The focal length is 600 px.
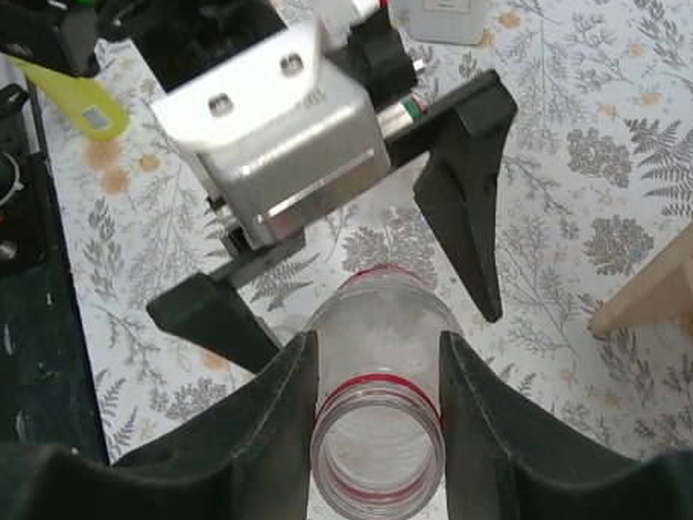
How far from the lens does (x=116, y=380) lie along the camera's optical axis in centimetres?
55.6

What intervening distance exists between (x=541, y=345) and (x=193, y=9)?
40.9 centimetres

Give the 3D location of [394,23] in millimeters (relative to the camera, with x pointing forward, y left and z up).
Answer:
(645, -52, 255)

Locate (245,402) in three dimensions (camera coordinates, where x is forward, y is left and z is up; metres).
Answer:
(0.098, 0.016, -0.023)

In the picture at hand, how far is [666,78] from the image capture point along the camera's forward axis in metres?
0.58

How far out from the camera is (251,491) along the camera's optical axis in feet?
0.23

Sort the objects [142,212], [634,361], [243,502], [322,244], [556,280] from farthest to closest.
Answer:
[142,212]
[322,244]
[556,280]
[634,361]
[243,502]

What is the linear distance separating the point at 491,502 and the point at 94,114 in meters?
0.62

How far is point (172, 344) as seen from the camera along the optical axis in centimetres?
56.0

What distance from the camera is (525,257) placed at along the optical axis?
0.54 metres

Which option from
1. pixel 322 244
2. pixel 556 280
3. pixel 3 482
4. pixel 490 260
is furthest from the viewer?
pixel 322 244

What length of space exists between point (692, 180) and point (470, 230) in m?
0.41

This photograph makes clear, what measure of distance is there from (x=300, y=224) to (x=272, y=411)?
2.57 inches

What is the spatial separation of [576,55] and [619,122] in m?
0.09

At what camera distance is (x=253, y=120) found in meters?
0.14

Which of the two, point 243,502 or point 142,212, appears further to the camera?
point 142,212

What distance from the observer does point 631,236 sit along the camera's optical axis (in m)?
0.53

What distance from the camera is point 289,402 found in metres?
0.10

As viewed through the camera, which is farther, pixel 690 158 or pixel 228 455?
pixel 690 158

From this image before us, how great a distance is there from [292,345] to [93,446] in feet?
1.59

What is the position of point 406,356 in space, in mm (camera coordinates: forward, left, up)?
(161, -16, -26)

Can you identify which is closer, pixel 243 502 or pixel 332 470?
pixel 243 502

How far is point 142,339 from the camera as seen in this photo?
565mm
